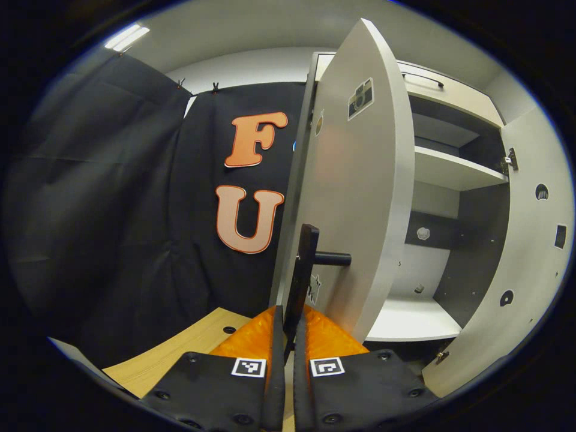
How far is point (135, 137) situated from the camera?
58.4 cm

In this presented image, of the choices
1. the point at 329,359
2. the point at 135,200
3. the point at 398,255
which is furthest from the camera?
the point at 135,200

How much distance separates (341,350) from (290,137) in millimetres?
728

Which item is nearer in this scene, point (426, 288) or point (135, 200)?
point (426, 288)

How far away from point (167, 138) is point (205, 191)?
40.2cm

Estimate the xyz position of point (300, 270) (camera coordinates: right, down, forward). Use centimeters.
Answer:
(0.7, 3.6, 10.7)

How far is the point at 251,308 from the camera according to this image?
29.25 inches

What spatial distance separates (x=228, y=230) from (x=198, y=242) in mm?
176

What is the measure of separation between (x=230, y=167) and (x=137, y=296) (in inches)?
32.35

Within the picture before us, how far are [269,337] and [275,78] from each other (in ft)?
3.282

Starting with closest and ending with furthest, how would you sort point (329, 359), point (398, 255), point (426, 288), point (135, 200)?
point (329, 359) → point (398, 255) → point (426, 288) → point (135, 200)

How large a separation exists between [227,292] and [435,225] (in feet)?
2.813

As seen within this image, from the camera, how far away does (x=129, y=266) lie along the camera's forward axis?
62.0 centimetres

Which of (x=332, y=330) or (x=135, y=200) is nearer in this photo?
(x=332, y=330)

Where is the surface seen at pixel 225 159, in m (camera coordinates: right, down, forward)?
(-0.255, -0.260, 0.722)

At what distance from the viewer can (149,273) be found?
0.712m

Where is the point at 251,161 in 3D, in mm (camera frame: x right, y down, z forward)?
(-141, -240, 700)

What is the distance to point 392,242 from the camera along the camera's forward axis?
0.275 feet

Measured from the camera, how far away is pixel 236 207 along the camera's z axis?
0.715m

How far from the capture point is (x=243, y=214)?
0.712 m

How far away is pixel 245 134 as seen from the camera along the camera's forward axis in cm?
70.2

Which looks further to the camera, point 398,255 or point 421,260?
point 421,260

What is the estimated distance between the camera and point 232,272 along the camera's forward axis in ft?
2.447
